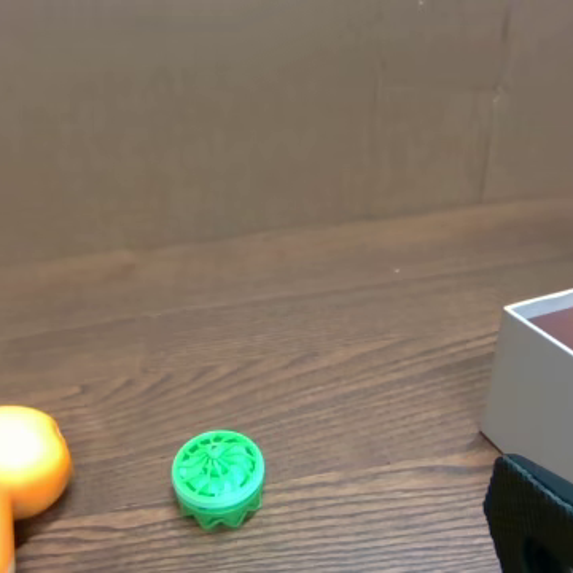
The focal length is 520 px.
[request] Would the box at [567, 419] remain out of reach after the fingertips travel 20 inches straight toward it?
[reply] Nope
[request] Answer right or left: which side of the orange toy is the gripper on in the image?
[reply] Right
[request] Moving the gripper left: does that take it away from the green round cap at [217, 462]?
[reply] Nope
